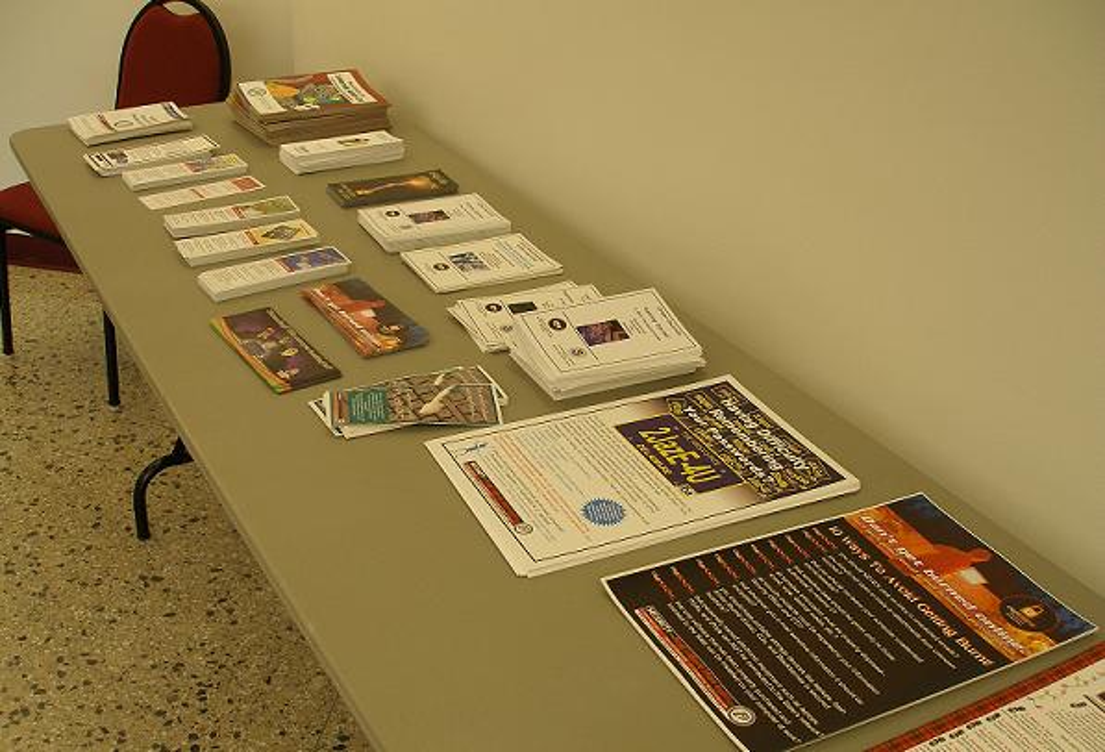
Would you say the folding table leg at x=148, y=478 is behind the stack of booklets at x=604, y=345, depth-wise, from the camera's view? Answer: Yes
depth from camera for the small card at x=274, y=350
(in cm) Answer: 214.4
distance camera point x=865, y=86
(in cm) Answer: 202.7
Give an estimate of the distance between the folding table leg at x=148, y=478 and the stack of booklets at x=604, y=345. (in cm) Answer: 94.6
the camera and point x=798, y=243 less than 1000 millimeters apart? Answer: No
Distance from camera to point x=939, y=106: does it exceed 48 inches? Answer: Yes
